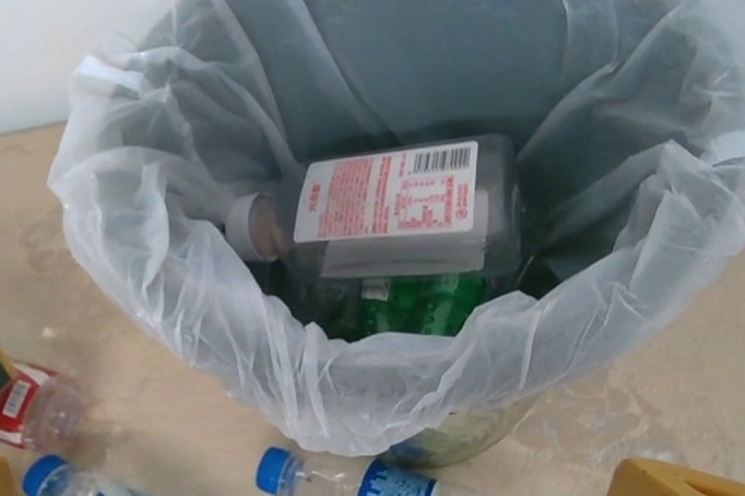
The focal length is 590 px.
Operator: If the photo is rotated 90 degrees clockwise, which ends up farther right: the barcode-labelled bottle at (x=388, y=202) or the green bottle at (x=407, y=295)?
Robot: the barcode-labelled bottle
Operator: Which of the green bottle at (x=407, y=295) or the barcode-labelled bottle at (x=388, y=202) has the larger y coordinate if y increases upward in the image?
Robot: the barcode-labelled bottle
